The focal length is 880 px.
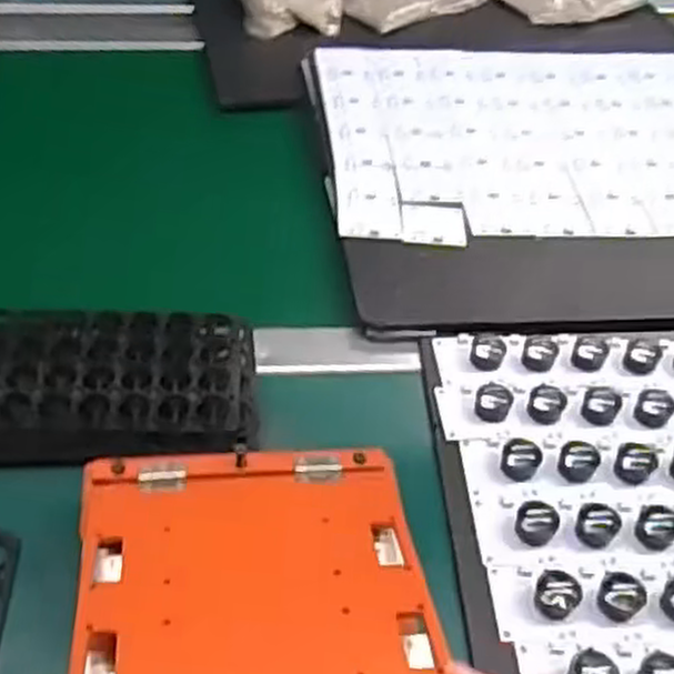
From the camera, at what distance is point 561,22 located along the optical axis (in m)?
0.942

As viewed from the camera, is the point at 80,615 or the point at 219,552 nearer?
the point at 80,615

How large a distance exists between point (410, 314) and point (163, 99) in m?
0.386

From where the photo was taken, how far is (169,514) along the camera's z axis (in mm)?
438

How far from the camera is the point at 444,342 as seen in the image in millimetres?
602

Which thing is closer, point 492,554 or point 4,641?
point 4,641

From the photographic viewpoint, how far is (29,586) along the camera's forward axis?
0.449 metres

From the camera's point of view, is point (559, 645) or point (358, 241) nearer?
point (559, 645)

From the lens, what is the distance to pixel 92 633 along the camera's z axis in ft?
1.221

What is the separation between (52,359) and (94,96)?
415 mm

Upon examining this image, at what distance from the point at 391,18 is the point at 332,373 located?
1.594 feet

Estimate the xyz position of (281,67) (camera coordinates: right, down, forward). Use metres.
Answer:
(-0.054, -0.256, 0.849)

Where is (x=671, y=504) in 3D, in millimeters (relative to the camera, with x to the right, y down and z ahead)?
(192, 98, 525)

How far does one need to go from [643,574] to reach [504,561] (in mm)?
75

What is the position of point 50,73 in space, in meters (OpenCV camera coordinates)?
(-0.290, -0.266, 0.879)

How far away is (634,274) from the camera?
0.661 meters

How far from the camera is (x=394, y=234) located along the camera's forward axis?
671 mm

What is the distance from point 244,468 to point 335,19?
579mm

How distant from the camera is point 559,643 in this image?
0.458m

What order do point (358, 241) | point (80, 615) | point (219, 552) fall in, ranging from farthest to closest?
1. point (358, 241)
2. point (219, 552)
3. point (80, 615)

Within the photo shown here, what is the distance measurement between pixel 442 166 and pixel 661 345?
9.24 inches

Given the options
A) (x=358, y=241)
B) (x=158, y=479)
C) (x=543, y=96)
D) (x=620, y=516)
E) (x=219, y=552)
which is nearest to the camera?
(x=219, y=552)

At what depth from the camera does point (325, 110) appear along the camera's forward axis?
2.560 ft
